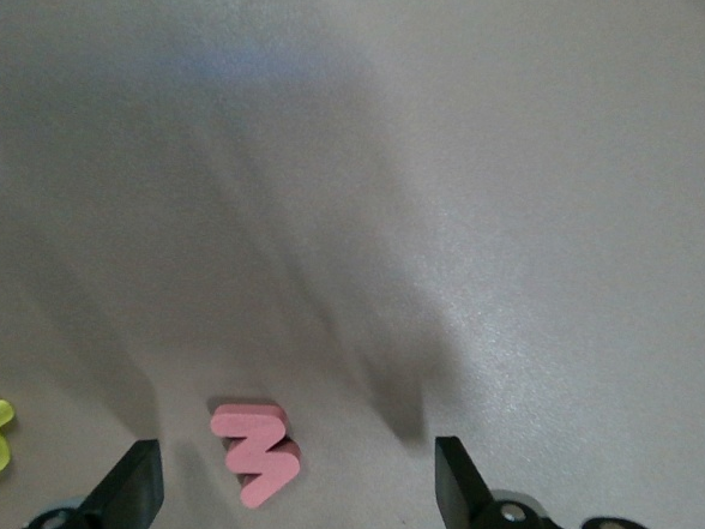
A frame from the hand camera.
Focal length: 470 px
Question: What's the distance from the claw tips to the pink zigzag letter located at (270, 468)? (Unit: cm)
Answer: about 1.4 cm

